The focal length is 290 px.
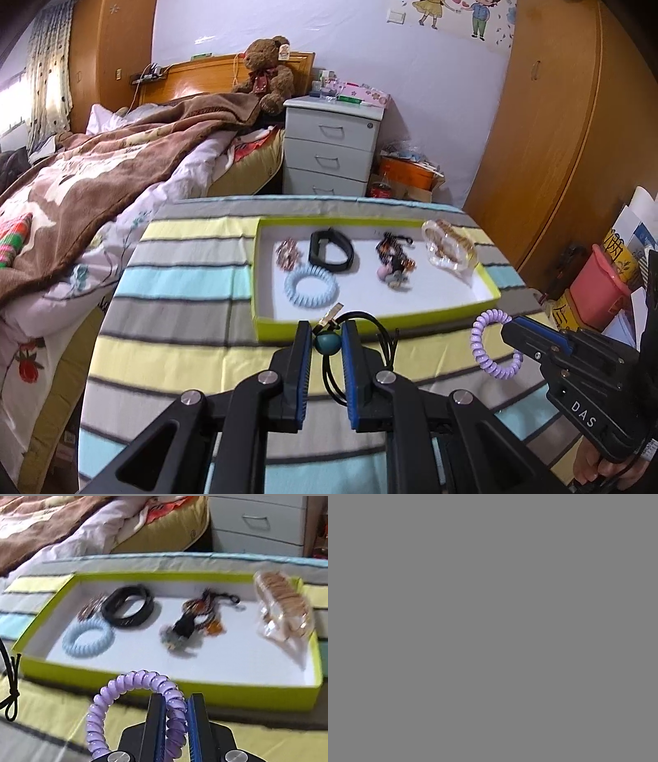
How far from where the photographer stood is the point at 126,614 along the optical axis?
0.32 meters

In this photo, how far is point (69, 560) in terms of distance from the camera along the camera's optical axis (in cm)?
47.7

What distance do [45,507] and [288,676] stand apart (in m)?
1.29

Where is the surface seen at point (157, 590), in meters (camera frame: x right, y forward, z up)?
(-0.008, 0.337, 0.046)

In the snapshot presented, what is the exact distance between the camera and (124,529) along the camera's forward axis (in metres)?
0.86

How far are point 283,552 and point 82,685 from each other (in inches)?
36.88

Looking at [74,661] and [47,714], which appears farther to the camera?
[74,661]

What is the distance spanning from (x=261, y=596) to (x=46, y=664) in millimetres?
212

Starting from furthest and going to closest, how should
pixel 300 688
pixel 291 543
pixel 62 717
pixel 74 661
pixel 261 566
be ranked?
pixel 291 543 > pixel 261 566 > pixel 74 661 > pixel 62 717 > pixel 300 688

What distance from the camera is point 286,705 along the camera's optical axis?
0.19 meters

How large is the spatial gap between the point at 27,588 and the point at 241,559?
1.101ft

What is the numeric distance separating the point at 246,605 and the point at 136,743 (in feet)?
0.81

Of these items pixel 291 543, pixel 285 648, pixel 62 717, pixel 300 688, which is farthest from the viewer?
pixel 291 543

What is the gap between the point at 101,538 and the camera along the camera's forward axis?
74.7cm

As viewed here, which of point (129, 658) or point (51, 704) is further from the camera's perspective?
point (129, 658)

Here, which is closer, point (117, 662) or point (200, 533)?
point (117, 662)

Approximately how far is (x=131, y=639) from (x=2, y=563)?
57.2cm

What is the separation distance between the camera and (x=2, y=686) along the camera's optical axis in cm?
26.3

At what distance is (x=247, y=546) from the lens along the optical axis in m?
1.04

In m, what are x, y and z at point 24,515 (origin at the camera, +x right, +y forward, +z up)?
(-0.663, 1.162, 0.539)

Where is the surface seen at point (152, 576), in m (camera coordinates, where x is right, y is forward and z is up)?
(-0.014, 0.331, 0.061)

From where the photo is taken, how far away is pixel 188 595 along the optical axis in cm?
32.9

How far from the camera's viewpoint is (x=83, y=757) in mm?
195
